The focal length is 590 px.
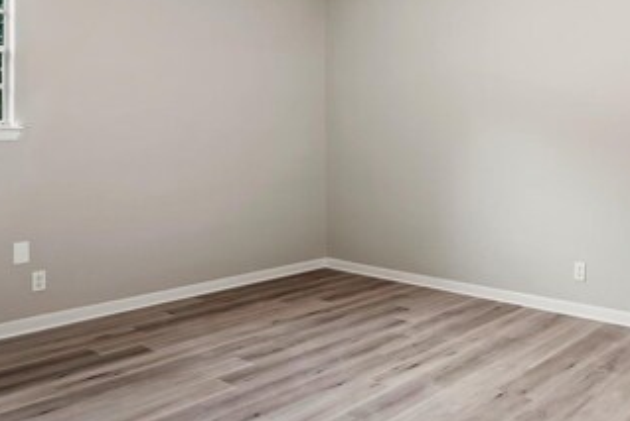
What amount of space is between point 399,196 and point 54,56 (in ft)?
8.87

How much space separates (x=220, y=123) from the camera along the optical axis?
4955 mm

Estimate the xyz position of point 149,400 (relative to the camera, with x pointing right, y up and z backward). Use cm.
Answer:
(-72, -84, -306)

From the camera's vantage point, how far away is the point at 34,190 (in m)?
4.15

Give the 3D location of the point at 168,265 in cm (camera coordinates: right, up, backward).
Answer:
(-103, -38, -479)

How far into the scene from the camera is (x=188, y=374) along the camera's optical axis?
333cm

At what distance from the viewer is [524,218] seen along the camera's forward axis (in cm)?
414

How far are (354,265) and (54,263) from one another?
2355 millimetres

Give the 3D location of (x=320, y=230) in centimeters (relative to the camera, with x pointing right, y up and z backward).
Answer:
(9, -17, -573)

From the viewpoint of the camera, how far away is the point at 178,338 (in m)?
3.91

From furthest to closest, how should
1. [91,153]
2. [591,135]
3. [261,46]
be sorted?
[261,46] > [91,153] > [591,135]

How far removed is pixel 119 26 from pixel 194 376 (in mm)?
2487

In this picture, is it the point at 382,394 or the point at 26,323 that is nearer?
the point at 382,394

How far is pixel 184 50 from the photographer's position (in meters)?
4.68

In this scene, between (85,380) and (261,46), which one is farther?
(261,46)

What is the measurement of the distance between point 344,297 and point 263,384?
160 centimetres

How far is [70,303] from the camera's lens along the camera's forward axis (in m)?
4.36

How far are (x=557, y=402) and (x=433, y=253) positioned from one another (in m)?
2.21

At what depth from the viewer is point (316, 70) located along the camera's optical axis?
5.53 meters

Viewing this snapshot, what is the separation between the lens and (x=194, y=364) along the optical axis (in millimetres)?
3466

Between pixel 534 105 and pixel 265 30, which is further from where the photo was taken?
pixel 265 30

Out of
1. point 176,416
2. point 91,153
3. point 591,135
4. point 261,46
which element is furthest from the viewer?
point 261,46

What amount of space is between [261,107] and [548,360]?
3136 mm
